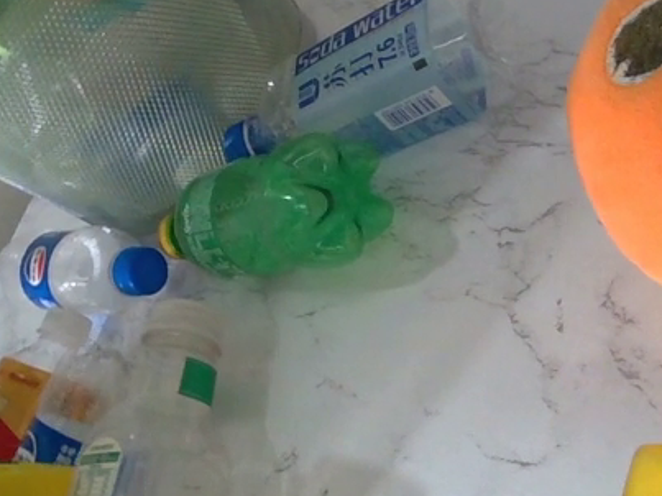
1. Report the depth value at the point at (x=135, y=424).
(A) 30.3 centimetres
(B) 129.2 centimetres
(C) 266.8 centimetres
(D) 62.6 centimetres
A
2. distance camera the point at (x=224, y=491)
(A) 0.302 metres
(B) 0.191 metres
A
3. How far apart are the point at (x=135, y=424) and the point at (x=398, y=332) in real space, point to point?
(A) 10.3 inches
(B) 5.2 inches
B
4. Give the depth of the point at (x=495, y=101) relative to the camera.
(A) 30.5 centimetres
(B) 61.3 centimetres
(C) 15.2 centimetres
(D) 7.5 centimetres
A
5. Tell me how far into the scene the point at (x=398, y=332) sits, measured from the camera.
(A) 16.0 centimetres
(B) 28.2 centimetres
B
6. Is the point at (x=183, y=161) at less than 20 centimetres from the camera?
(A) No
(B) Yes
A
